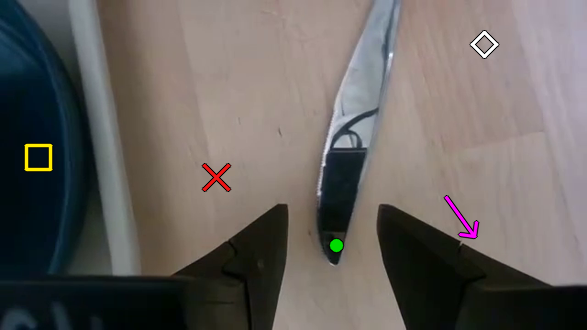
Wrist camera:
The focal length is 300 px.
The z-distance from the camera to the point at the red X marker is 13.4 centimeters.
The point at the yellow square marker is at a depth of 12.5 centimeters.
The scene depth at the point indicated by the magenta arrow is 12.0 centimeters.
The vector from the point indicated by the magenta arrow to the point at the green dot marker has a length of 5.6 centimeters.
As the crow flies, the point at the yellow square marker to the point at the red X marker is 7.5 centimeters.
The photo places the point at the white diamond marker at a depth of 12.2 centimeters.
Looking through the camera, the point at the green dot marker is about 12.5 centimeters away.
